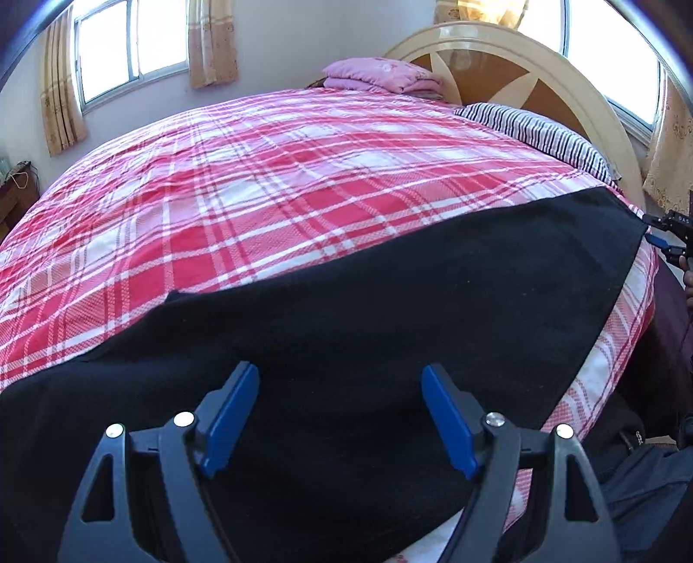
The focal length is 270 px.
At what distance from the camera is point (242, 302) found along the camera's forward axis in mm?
131

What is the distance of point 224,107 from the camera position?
800 mm

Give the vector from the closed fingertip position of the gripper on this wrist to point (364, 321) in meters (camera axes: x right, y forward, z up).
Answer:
(0.013, 0.006, 0.021)

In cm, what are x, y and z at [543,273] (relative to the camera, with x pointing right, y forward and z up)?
(16.6, 16.7, 1.8)

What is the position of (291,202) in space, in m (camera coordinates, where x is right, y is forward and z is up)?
(-0.043, 0.230, 0.085)

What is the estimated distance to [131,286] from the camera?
0.503 feet

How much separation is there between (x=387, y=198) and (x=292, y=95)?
99.9 centimetres

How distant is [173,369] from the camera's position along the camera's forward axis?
104 millimetres

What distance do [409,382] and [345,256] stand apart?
86 mm

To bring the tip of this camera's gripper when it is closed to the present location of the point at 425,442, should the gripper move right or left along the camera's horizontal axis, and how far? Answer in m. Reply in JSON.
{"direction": "right", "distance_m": 0.040}

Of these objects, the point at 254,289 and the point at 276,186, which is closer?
the point at 254,289

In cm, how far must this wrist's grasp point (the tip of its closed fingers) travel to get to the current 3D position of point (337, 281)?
4.7

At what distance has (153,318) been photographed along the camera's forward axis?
0.386 ft

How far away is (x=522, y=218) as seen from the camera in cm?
21.1

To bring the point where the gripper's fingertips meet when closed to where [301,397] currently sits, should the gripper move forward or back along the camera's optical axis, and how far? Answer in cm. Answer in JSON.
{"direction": "back", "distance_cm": 2.0}

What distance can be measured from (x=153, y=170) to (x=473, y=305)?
0.462m

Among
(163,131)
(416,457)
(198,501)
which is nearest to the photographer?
(198,501)

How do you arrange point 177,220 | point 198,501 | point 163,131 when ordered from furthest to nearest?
1. point 163,131
2. point 177,220
3. point 198,501

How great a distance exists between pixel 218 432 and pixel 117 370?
82 millimetres

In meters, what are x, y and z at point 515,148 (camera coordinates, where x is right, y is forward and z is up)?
(0.440, 0.475, 0.366)

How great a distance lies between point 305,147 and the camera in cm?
33.9

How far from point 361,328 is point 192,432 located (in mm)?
93

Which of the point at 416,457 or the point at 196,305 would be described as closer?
the point at 416,457

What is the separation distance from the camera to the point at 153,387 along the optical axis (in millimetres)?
96

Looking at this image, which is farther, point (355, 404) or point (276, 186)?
point (276, 186)

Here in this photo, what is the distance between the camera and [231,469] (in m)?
0.087

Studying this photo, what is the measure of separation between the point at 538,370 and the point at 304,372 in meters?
0.137
